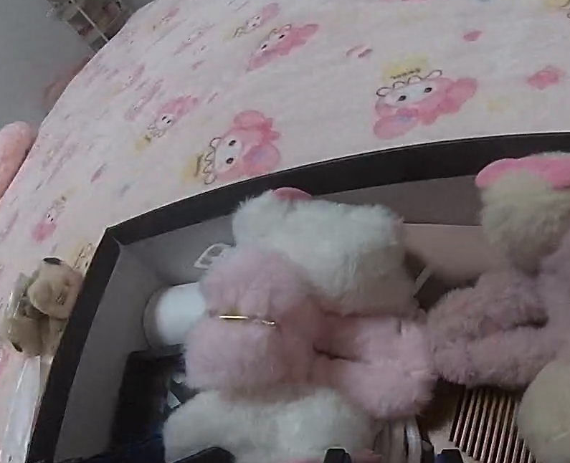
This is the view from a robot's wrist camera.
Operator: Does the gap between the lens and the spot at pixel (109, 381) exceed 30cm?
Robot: No
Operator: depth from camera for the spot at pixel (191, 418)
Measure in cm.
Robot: 13.5
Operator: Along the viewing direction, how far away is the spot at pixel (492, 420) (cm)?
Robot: 13.0
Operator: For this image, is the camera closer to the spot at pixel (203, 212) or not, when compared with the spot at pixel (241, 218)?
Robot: No
